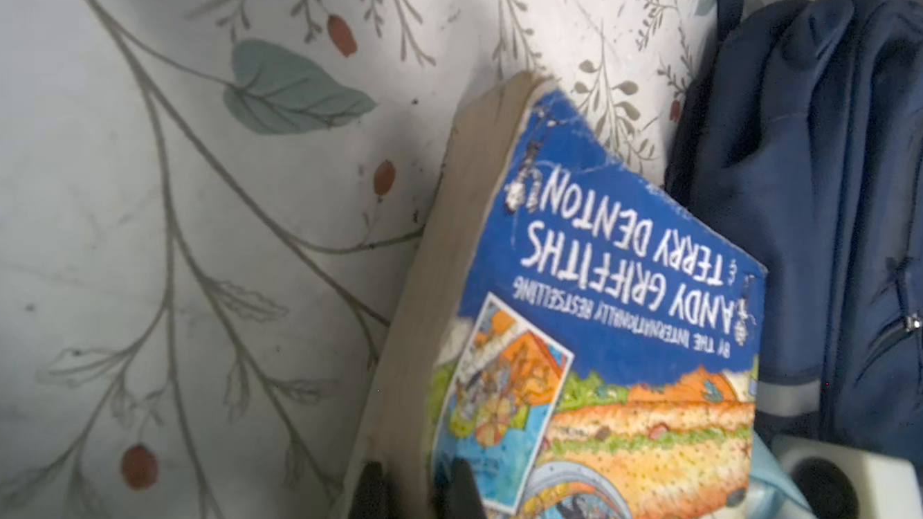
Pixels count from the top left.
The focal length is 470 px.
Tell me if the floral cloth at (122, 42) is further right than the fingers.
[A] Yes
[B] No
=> [B]
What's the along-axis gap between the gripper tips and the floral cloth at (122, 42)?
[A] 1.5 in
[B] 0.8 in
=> [B]
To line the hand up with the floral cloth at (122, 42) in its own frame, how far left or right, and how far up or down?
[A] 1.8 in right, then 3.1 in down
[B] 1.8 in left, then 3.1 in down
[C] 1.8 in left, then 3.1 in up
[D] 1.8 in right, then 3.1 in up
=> [C]
